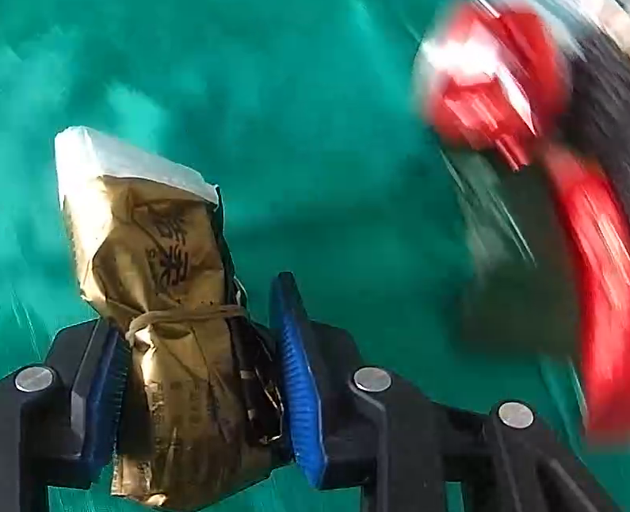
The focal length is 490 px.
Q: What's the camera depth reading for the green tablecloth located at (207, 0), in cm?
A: 20.0 cm
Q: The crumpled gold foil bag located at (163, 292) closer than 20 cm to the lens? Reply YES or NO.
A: YES
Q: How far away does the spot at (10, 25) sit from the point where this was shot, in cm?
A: 16.4 cm
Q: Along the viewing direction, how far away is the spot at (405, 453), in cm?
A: 6.8 cm
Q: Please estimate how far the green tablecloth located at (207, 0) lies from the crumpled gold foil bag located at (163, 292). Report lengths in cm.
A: 16.4 cm
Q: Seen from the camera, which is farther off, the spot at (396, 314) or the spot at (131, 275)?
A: the spot at (396, 314)
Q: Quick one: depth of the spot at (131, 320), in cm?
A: 9.2 cm
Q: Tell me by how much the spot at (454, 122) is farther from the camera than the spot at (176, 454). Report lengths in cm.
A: 8.1 cm
